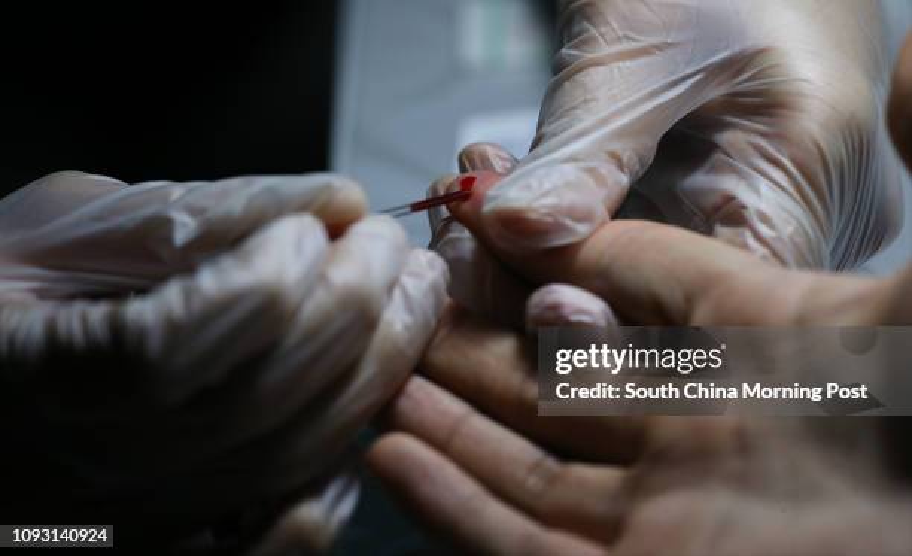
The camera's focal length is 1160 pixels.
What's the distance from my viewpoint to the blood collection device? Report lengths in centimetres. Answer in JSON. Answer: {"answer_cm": 22.9}
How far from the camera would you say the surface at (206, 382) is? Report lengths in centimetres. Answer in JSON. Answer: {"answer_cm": 17.5}
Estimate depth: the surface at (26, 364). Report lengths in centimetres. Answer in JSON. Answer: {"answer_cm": 17.8}
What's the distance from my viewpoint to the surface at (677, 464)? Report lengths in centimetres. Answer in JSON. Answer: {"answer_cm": 18.1}
